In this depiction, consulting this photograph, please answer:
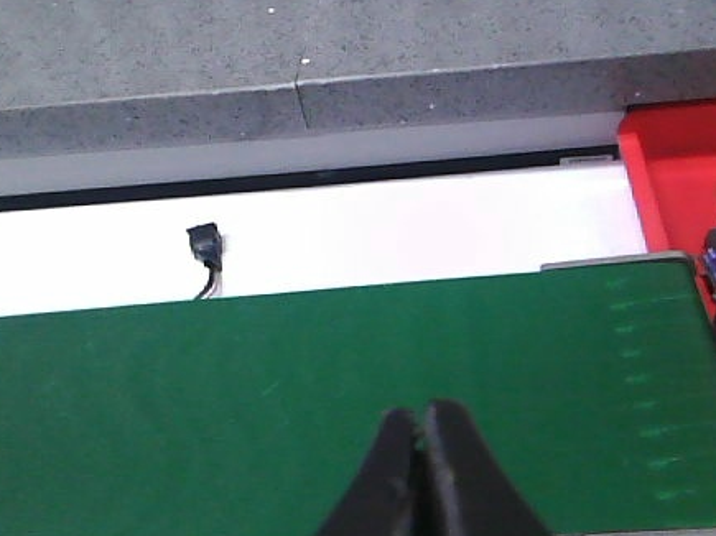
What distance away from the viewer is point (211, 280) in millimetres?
564

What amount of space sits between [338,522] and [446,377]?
30.9cm

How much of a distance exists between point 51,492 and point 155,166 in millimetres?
310

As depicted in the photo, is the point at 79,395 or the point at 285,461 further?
the point at 79,395

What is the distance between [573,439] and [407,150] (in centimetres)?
30.9

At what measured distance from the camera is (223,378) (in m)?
0.413

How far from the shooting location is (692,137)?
55.7cm

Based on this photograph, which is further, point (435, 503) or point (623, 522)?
point (623, 522)

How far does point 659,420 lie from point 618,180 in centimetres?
25.9

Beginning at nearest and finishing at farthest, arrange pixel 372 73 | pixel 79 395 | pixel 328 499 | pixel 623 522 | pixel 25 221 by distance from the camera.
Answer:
pixel 623 522, pixel 328 499, pixel 79 395, pixel 372 73, pixel 25 221

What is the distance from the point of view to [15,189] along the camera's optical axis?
66.5 centimetres

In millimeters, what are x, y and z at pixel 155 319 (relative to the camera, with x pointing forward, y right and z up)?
(449, -109, -28)

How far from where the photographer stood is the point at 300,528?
1.139 ft

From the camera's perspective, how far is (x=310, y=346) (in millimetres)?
417

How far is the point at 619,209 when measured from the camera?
1.794 ft

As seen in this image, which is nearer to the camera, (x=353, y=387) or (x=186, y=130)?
(x=353, y=387)

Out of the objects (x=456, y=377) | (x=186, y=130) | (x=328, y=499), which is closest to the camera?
(x=328, y=499)

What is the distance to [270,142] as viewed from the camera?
61.0 centimetres

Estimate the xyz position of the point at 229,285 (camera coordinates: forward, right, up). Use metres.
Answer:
(0.560, -0.087, -0.012)

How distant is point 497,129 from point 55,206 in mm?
351

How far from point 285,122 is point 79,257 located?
18.2 centimetres

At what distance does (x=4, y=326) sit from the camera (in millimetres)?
468

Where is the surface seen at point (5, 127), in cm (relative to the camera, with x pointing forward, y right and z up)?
(59.3, -24.7, 10.0)
